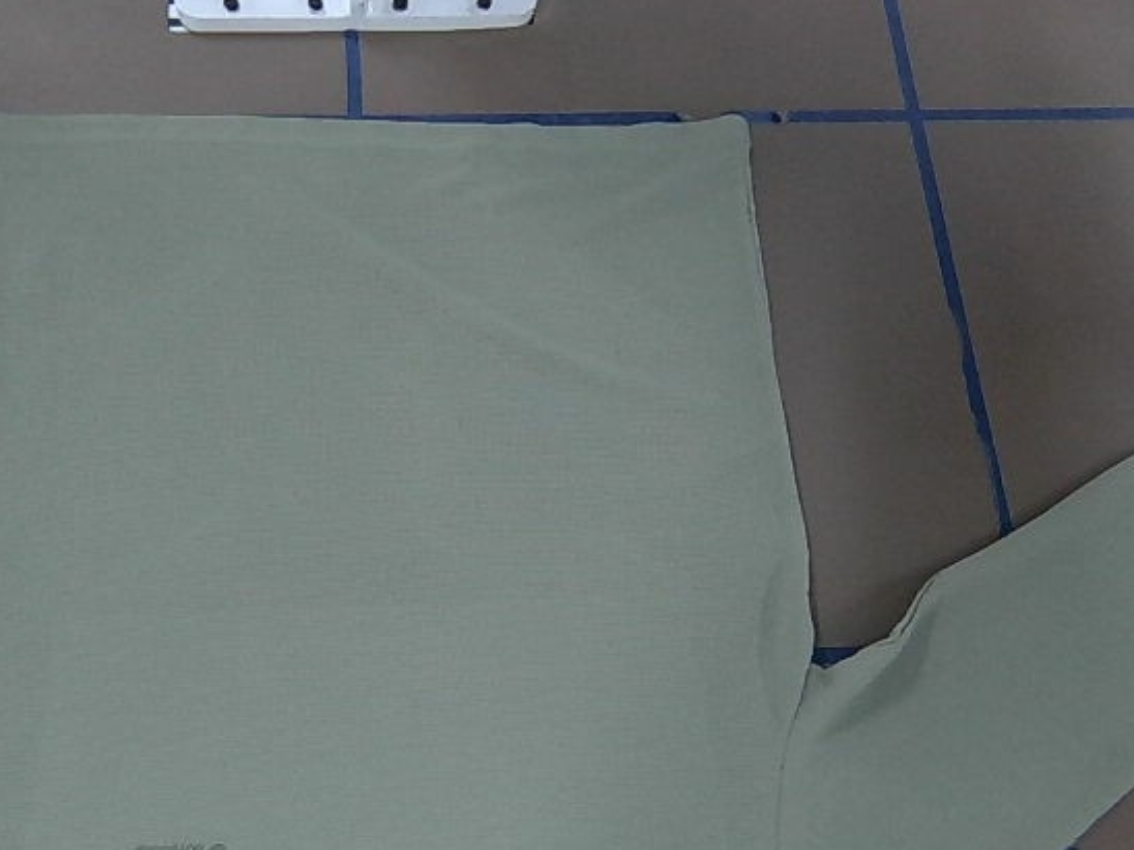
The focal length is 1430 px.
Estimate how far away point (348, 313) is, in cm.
92.8
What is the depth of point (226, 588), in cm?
84.9
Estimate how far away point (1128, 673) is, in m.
0.852
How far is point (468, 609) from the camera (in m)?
0.848
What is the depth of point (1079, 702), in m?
0.844
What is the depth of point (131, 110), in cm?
99.9
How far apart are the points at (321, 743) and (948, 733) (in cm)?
36.4
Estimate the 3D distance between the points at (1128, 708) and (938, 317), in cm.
28.1
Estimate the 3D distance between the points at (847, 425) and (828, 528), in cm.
7.7
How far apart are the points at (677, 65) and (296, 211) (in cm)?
30.0
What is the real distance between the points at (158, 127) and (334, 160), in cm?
12.2
